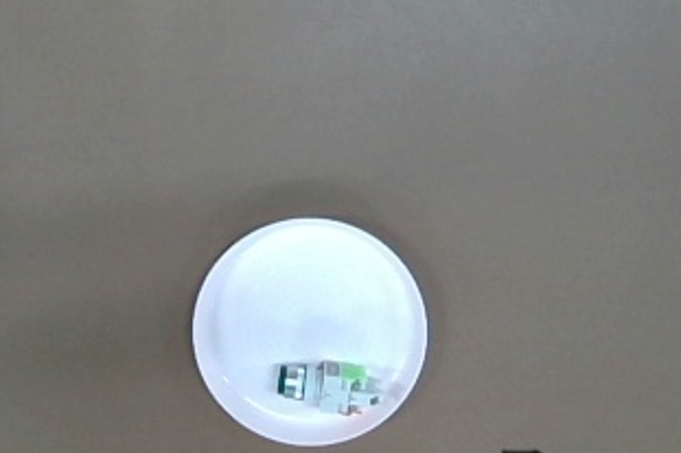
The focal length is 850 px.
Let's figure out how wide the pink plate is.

about 18.7 centimeters

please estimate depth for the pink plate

about 67.1 centimeters

